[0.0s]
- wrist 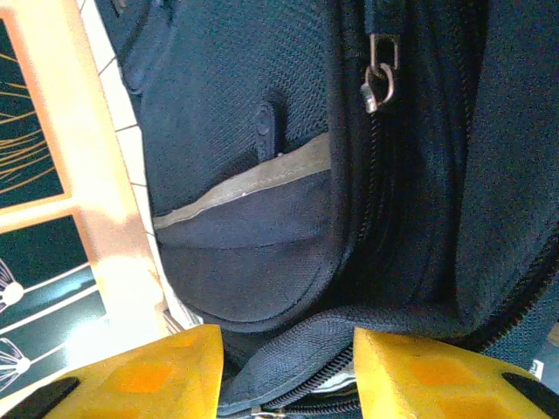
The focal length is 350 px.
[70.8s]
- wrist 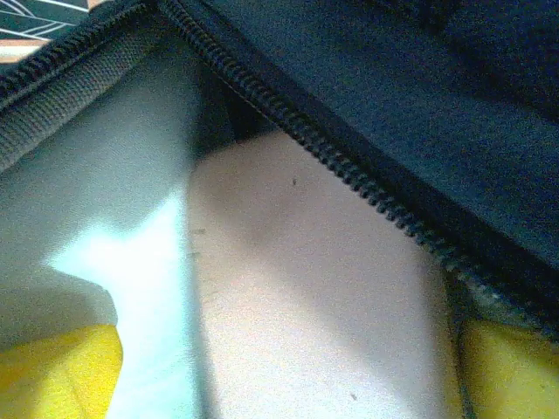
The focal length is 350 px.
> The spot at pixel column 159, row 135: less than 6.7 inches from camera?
yes
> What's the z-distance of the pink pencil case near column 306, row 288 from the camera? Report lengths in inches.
4.1 inches
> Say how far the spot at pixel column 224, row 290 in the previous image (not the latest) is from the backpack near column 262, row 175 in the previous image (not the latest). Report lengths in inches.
2.7 inches
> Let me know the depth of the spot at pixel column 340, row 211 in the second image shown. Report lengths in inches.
4.3 inches
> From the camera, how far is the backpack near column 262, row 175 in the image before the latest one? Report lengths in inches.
6.2 inches
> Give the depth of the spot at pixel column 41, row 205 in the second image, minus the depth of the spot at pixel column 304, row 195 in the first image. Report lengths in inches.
-1.7 inches
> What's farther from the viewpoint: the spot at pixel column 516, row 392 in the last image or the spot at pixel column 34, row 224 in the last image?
the spot at pixel column 34, row 224 in the last image
